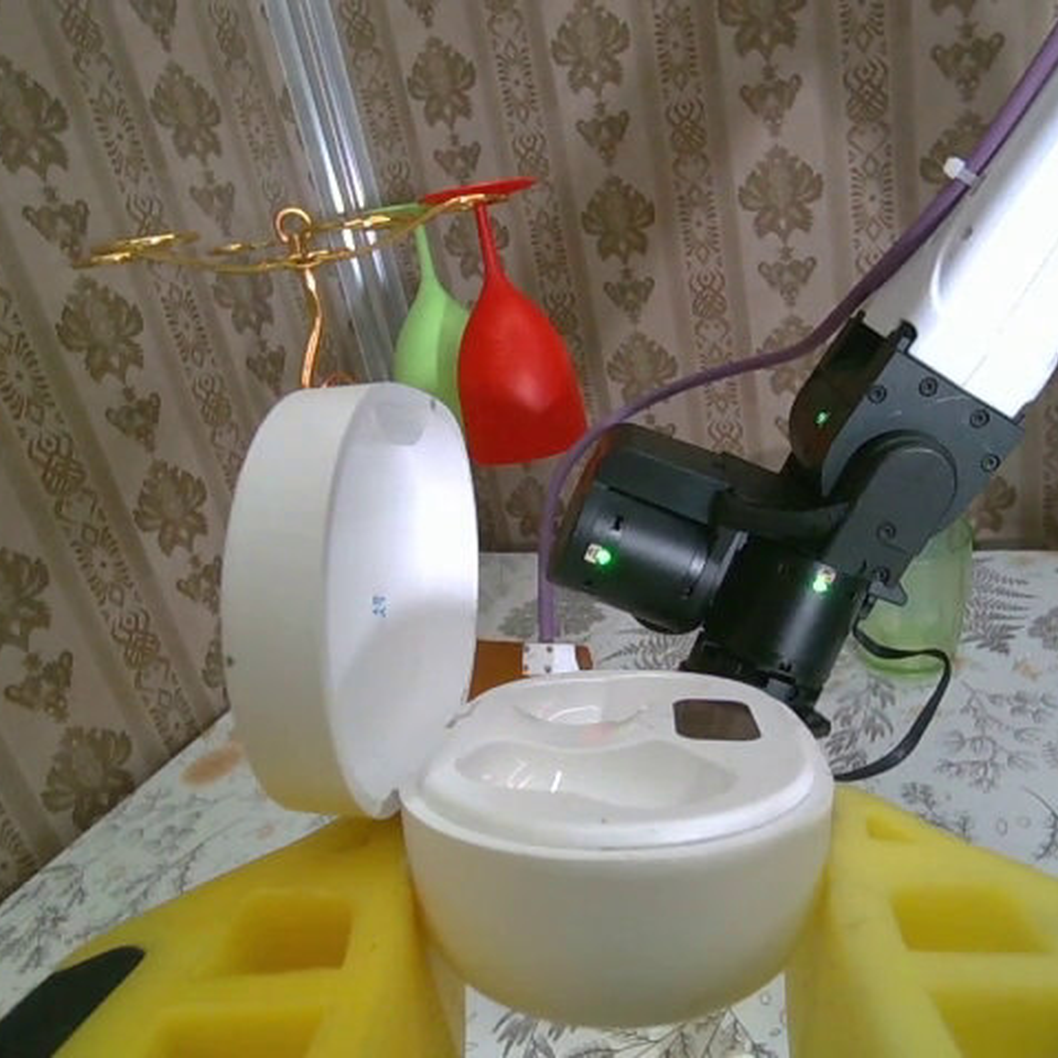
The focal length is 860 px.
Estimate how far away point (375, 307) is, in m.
0.839
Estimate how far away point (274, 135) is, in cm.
74.8
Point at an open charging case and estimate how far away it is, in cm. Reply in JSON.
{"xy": [602, 851], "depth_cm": 6.2}
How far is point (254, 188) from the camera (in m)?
0.728
